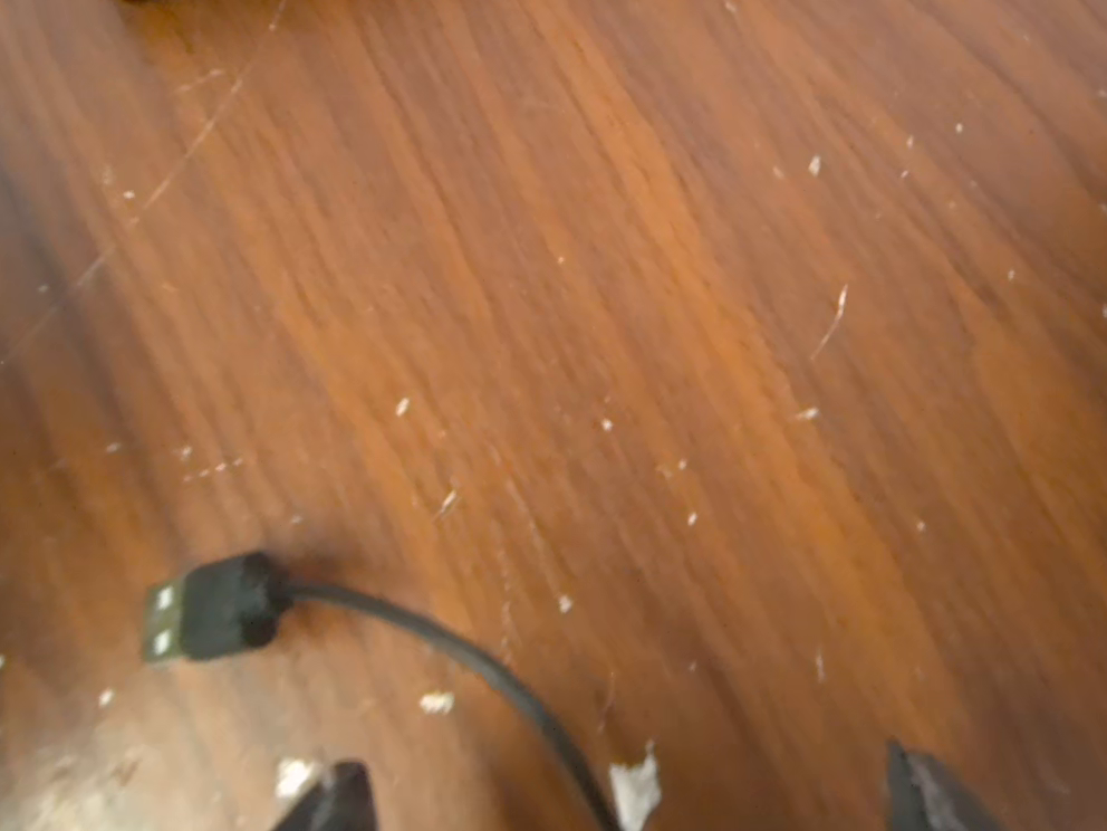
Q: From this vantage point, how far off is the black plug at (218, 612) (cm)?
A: Around 12 cm.
